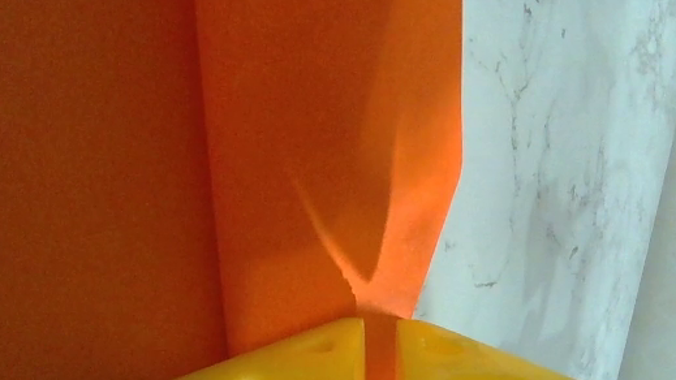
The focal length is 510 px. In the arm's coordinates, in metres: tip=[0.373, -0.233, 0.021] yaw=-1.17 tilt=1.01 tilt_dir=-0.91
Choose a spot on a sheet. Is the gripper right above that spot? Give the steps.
Sheet: pixel (326, 74)
Going straight down, the gripper lands at: (376, 344)
Offset right in the image ≈ -0.008 m
Offset up in the image ≈ 0.050 m
Image right, in the arm's axes = (cos(yaw), sin(yaw)) = (cos(-1.17), sin(-1.17)) = (0.390, -0.921)
Image up, in the arm's axes = (-sin(yaw), cos(yaw)) = (0.921, 0.390)
Move = offset right * image right + offset up * image up = -0.008 * (0.390, -0.921) + 0.050 * (0.921, 0.390) = (0.043, 0.027) m
Target = tip + move = (0.373, -0.233) + (0.043, 0.027) = (0.416, -0.206) m
Distance to move = sqrt(0.043^2 + 0.027^2) = 0.051 m
Lined up (within 0.02 m)? 0.051 >= 0.02, so no
